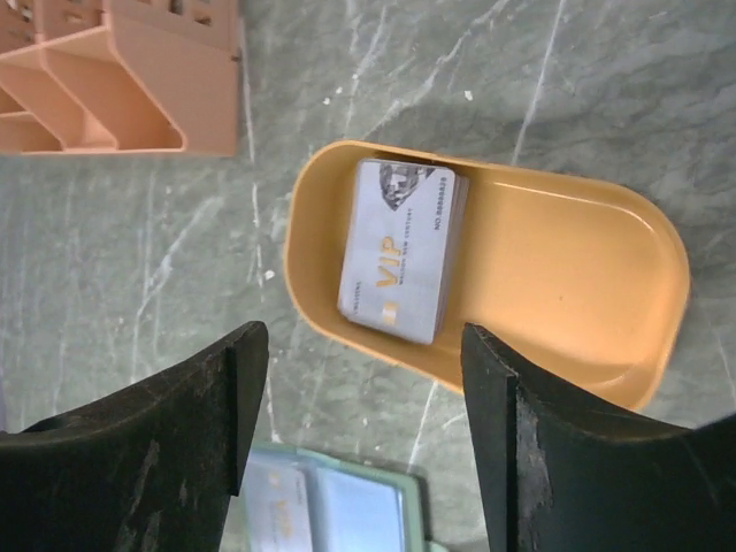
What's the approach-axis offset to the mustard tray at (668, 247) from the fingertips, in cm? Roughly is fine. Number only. 6
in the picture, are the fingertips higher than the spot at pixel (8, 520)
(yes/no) Yes.
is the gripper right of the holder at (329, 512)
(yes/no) Yes.
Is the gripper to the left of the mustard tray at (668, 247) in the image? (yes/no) Yes.
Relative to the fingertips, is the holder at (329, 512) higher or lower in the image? Lower.
